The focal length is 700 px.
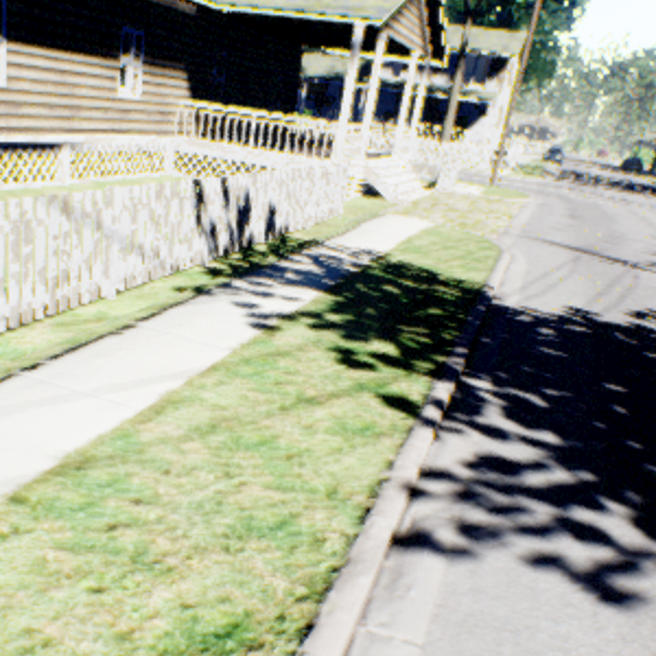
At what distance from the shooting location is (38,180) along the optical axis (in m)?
15.1

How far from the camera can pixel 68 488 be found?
13.3 feet

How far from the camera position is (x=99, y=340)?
6573 mm

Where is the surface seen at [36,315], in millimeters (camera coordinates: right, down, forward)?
(-2990, -111, 6883)

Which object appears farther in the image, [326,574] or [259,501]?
[259,501]

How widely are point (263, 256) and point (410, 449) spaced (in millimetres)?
6954

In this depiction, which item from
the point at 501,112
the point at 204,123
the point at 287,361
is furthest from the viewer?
the point at 501,112

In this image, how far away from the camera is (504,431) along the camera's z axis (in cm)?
639

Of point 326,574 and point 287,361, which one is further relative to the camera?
point 287,361

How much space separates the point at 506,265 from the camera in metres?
14.5

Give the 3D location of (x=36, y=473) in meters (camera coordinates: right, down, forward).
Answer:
(-1.84, 0.92, 4.16)

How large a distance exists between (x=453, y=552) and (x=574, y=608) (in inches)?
28.9

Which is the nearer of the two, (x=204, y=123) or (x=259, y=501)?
(x=259, y=501)

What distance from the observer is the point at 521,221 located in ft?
72.3

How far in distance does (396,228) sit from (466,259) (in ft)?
9.48

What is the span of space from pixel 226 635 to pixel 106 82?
16050mm

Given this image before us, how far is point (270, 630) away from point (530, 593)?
170cm

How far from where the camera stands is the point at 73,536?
362 cm

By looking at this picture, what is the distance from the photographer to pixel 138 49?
58.6 ft

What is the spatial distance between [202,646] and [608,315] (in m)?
10.0

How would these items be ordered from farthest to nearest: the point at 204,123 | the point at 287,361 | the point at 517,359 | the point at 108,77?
the point at 204,123, the point at 108,77, the point at 517,359, the point at 287,361

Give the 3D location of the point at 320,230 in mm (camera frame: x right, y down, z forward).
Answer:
(-243, -2016, 15243)

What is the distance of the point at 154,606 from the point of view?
10.6ft
